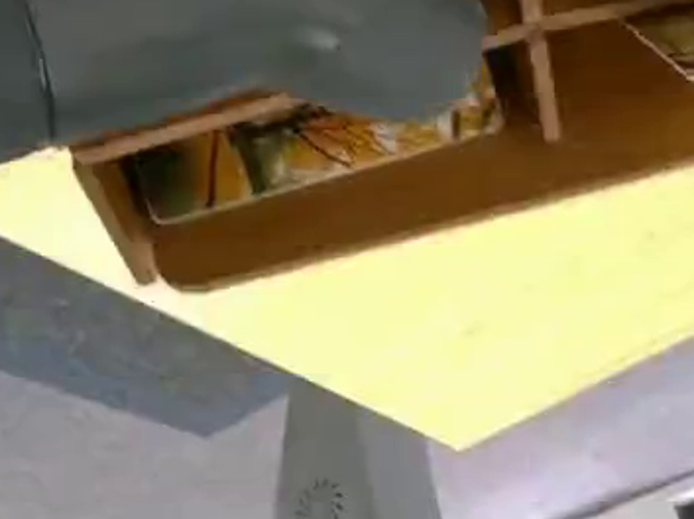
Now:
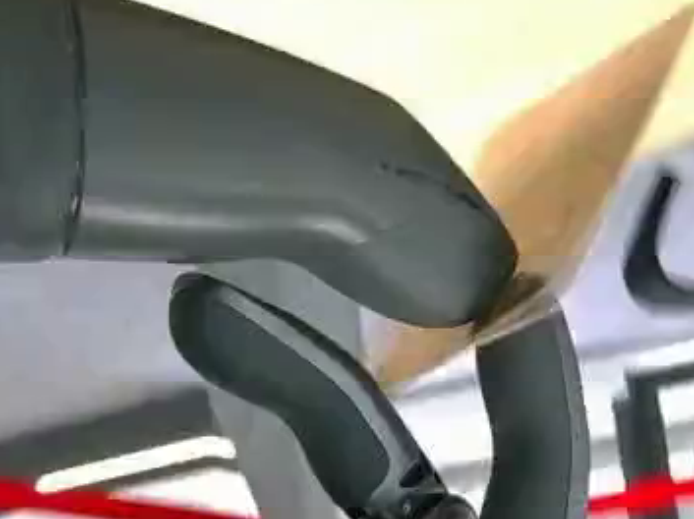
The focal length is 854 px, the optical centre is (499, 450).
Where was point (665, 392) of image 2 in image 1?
out of view
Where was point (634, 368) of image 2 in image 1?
[682, 498]
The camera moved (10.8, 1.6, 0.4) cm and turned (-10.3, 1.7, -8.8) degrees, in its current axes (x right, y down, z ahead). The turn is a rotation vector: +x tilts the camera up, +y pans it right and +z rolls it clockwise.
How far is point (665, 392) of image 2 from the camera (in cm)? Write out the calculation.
In image 1: out of view, so can't triangulate
Depth ≈ 381.7 cm
